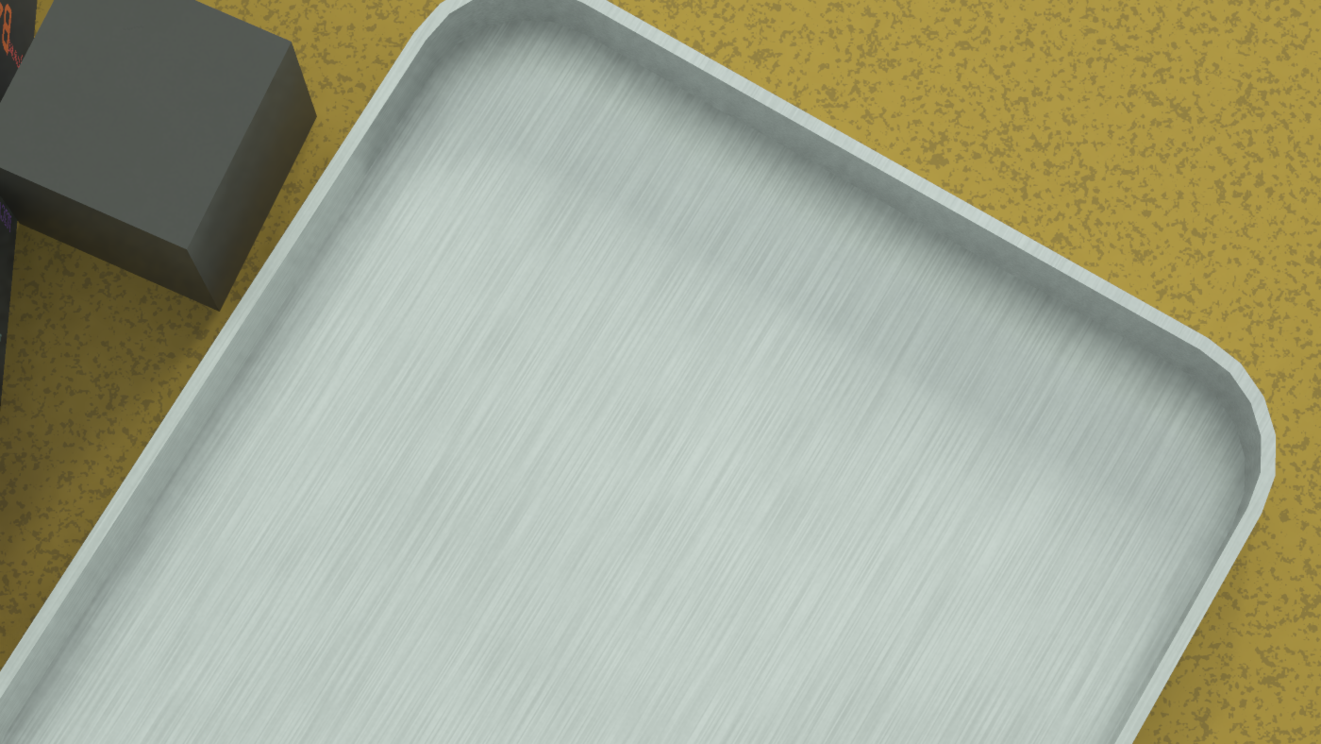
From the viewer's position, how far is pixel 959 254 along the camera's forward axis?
66.3 centimetres

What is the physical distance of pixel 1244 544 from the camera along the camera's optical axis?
2.063ft

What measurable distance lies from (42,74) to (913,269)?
17.7 cm

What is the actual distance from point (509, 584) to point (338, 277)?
0.238ft

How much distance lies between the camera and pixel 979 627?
644 millimetres

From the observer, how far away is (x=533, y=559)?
64.8cm

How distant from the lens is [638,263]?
66.3 centimetres

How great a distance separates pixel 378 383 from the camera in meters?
0.657

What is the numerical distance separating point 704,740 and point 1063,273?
0.116 metres

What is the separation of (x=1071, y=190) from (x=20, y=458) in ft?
0.722

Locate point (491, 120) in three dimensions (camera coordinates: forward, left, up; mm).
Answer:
(670, 35, 52)

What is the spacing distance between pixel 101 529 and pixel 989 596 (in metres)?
0.174

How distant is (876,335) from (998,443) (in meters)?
0.033

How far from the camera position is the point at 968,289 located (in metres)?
0.661

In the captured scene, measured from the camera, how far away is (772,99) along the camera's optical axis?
651mm

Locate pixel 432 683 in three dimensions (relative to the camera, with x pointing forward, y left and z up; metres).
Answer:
(0.642, 0.045, -0.061)

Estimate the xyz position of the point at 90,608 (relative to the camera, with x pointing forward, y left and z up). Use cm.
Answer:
(64.6, 11.3, -4.7)

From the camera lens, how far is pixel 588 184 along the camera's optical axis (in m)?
0.667
